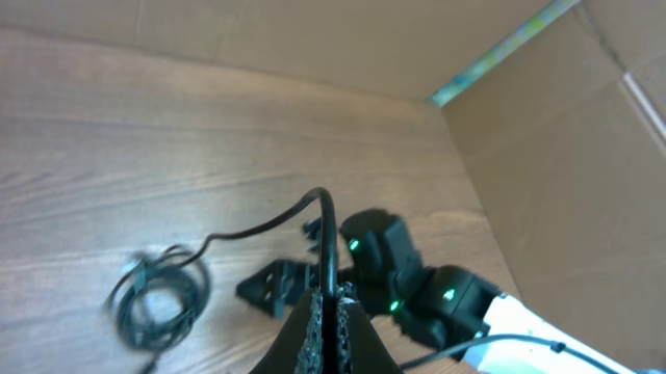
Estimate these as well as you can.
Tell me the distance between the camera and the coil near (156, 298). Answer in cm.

Around 47 cm.

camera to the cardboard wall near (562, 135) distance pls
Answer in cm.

Around 85 cm.

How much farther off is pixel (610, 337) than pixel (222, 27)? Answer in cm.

Around 14 cm.

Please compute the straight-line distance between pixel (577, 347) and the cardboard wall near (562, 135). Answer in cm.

Around 70 cm.

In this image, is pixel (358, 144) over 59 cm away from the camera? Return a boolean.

True

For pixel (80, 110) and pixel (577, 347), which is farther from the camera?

Pixel (80, 110).

